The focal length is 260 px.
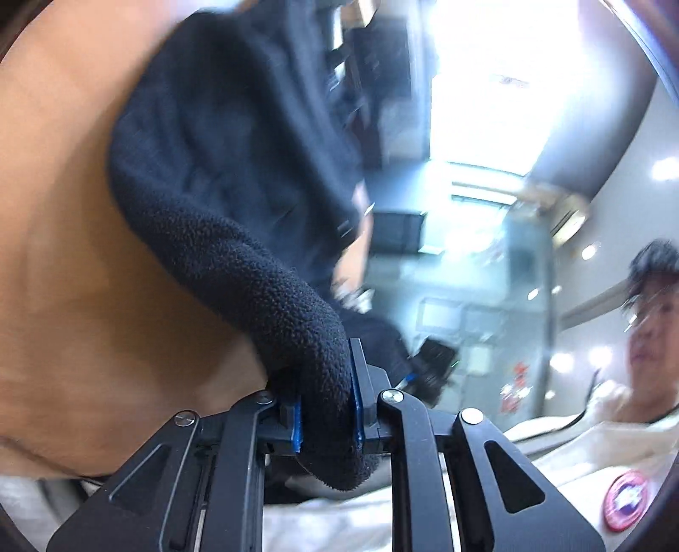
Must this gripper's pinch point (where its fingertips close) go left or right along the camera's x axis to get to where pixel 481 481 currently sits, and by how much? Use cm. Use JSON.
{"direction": "right", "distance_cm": 3.7}

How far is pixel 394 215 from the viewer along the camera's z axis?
1767mm

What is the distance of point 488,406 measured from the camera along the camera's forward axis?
5.547 feet

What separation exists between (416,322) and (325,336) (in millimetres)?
2077

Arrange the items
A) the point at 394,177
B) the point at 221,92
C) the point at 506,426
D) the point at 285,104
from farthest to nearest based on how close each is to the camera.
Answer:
the point at 394,177, the point at 506,426, the point at 285,104, the point at 221,92

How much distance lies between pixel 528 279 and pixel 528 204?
853 millimetres

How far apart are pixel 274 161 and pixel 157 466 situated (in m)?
0.295

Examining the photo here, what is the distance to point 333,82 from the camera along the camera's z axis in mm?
384

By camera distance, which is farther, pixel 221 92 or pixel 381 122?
pixel 381 122

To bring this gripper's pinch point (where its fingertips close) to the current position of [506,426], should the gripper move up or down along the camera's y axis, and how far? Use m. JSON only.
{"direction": "down", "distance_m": 1.197}

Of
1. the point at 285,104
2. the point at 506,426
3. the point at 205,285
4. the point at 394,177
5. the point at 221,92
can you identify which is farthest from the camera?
the point at 394,177

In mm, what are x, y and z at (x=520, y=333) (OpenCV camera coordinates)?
(1639, 458, 1818)

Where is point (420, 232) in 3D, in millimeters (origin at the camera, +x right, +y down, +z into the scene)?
(653, -351, 1838)

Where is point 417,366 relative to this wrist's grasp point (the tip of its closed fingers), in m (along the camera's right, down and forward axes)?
(0.159, 0.123, 0.320)

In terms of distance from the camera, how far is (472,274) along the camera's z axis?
2060 mm

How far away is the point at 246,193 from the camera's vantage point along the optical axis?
0.787ft

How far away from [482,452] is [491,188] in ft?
9.022

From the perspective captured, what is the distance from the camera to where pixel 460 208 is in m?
2.252

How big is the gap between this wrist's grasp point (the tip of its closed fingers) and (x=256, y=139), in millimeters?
221

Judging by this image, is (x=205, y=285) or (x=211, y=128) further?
(x=211, y=128)

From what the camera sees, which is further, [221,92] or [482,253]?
[482,253]

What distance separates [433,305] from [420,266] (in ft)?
1.146

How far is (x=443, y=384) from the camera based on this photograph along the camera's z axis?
0.452 m

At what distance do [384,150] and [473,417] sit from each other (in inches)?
81.60

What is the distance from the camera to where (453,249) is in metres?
2.153

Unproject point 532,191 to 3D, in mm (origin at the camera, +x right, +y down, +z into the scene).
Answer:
(2092, -931, 2028)

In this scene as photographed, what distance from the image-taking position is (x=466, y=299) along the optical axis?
78.74 inches
